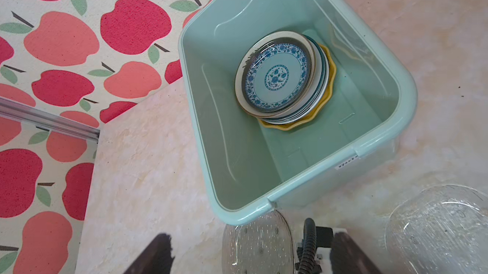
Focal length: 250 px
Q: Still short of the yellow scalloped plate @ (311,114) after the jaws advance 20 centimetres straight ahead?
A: yes
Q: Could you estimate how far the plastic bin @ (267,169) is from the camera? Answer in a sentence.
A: In camera coordinates, the plastic bin has a depth of 44.7 centimetres.
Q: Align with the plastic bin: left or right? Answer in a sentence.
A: To reach the plastic bin, the hand has to go right.
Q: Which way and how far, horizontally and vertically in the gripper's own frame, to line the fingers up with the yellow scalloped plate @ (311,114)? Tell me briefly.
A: Shift 11.8 centimetres right and 13.1 centimetres down.
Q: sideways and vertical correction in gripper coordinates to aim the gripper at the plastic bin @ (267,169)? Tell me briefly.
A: Move 3.6 centimetres right and 21.1 centimetres down.
